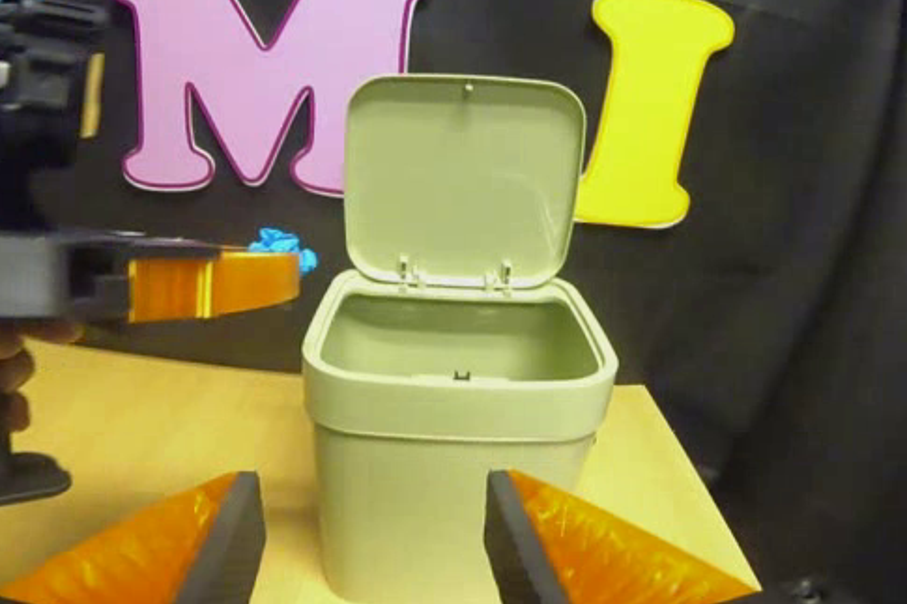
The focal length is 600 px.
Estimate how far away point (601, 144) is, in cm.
59.2
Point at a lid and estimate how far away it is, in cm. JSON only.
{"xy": [460, 154], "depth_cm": 46.4}
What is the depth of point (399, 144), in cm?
46.6
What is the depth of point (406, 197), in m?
0.48
